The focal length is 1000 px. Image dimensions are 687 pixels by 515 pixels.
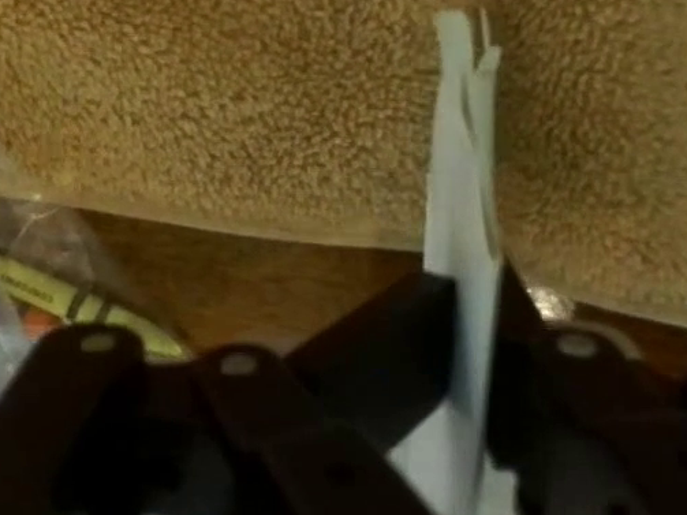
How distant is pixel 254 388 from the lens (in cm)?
12.0

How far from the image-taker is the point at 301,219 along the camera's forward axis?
226 mm

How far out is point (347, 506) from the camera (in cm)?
9.7

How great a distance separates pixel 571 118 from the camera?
0.21m

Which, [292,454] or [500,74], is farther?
[500,74]

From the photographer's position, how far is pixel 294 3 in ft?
0.69

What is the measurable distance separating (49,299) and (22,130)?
4.1 centimetres

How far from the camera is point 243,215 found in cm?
22.7

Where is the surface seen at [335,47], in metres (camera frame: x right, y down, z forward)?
(-0.002, -0.045, 0.213)

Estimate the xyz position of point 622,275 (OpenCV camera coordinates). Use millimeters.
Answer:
(60, 3, 225)

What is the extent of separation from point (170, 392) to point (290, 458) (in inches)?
0.83

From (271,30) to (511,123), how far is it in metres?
0.06

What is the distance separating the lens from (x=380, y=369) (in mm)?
127

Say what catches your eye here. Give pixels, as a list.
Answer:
- folded white sheet [462, 187]

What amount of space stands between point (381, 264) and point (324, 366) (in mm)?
102

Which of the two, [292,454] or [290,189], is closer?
[292,454]

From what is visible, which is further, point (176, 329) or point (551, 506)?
point (176, 329)

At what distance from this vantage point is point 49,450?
0.347ft
